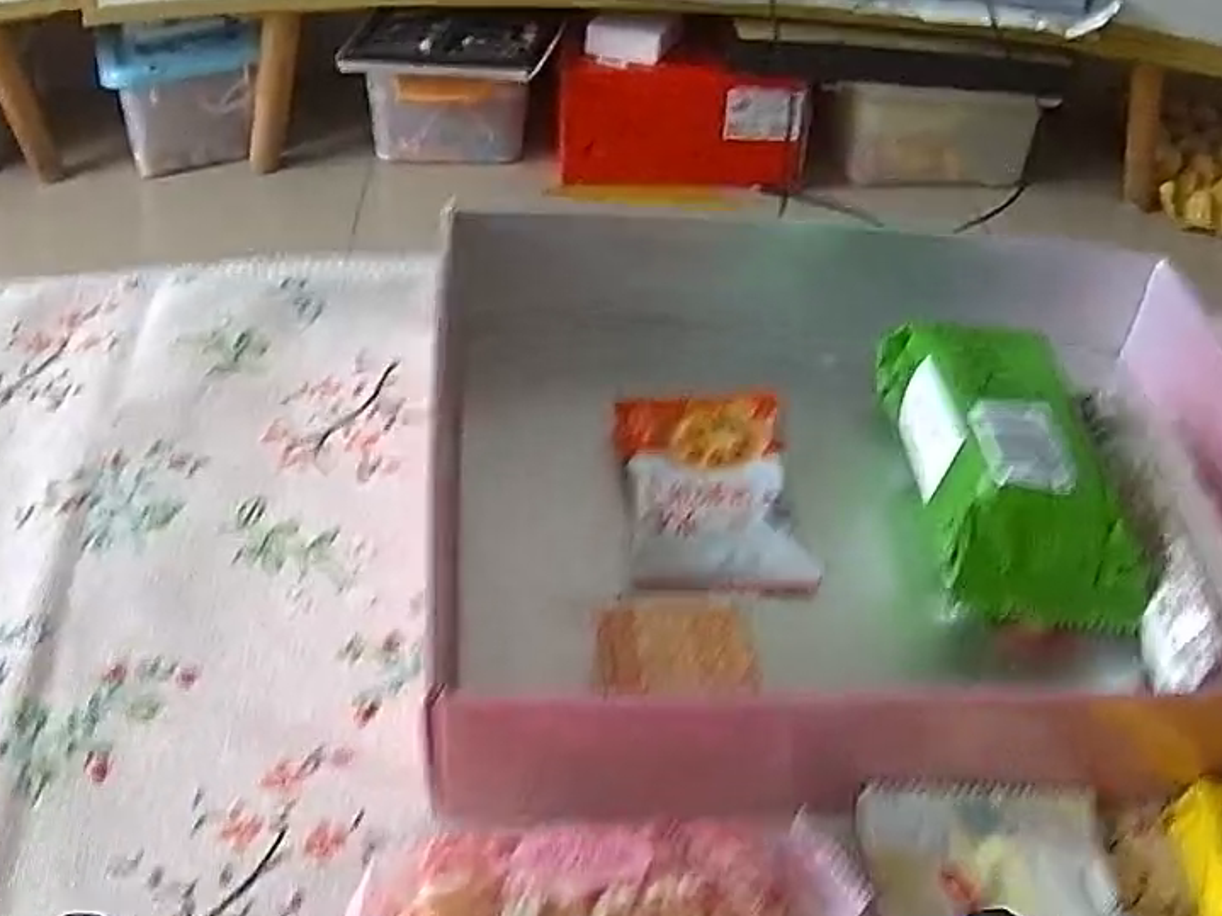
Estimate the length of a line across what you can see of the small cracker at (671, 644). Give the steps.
Actual size ≈ 3.6 cm
Edges: (595, 644), (753, 644)
Size in pixels = 753 - 595 = 158 px
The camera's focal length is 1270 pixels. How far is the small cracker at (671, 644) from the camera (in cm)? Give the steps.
Distance = focal length * actual size / size in pixels = 1270 * 3.6 / 158 = 28.9 cm
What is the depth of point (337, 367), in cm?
39.1
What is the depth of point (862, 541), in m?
0.345
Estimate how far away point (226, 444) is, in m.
0.365
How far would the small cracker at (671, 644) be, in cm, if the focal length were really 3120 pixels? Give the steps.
Distance = focal length * actual size / size in pixels = 3120 * 3.6 / 158 = 71.1 cm
